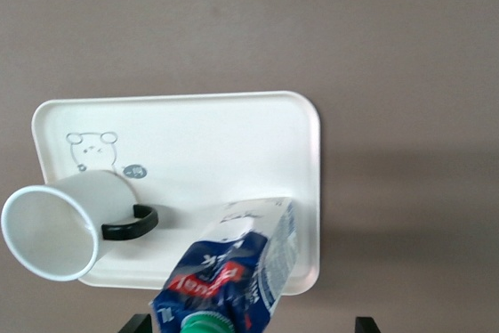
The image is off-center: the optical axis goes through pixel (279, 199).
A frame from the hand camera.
Q: Give the coordinates of the black loop handle relative to where the fingertips meet when the gripper is closed, in m, camera axes x right, y down, z forward.
A: (-0.140, -0.031, 0.148)
Q: Compute the position of the cup relative to the camera in m. Axis convention: x right, y down, z forward.
A: (-0.237, 0.027, 0.369)
